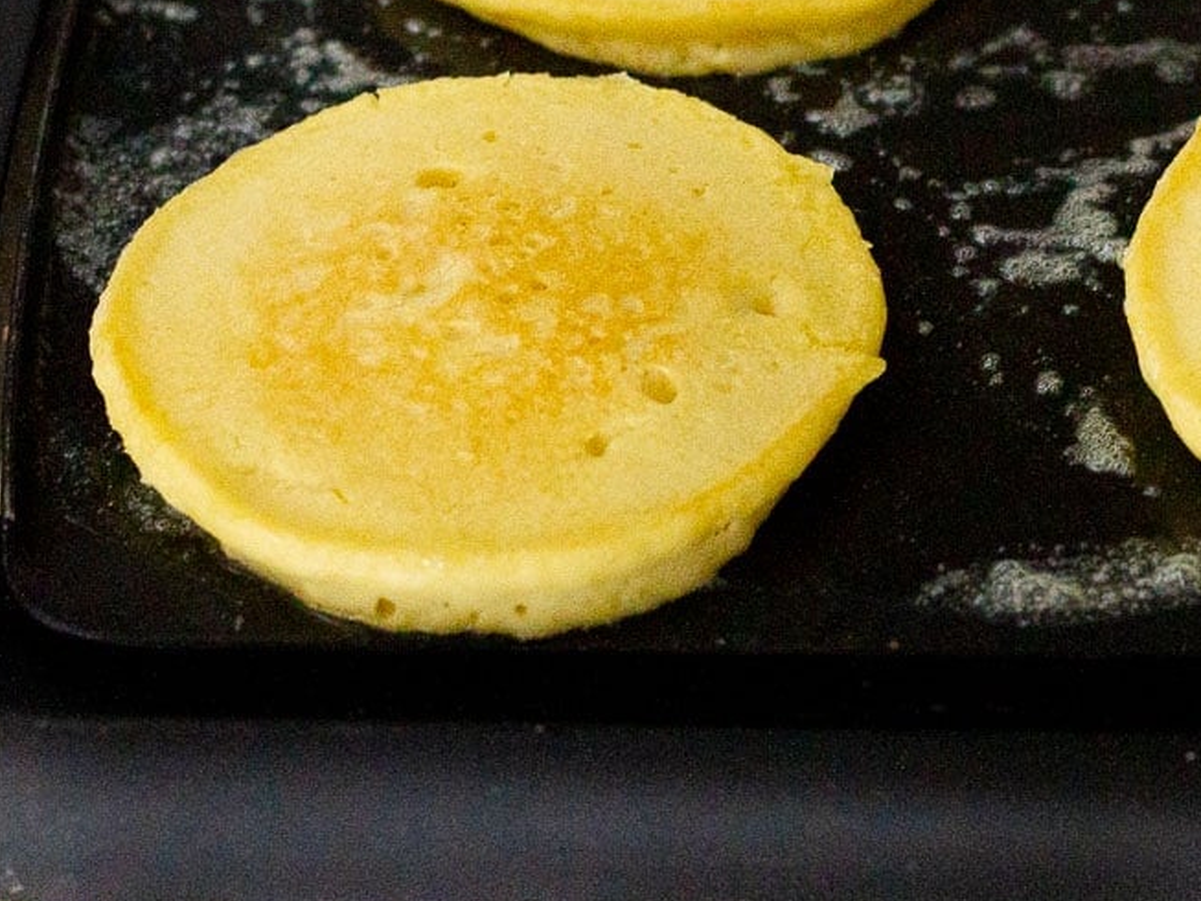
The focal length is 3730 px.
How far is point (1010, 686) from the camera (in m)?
0.509
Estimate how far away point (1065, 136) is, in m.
0.594
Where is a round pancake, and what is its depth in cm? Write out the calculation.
Pixel: (491, 348)
Opposite edges: (100, 387), (881, 307)
Size in the image = sqrt((881 - 100)^2 + (387 - 307)^2) = 785 px
True size ≈ 11.3 cm
Depth = focal length * true size / size in the image = 3730 * 11.3 / 785 = 53.7 cm
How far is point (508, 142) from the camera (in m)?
0.574
